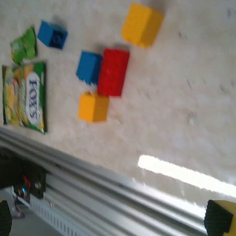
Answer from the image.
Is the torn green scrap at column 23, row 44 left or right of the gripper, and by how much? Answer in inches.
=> Left 6.6 inches.
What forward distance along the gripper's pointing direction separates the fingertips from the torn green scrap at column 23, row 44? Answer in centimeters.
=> 41.0 centimeters.
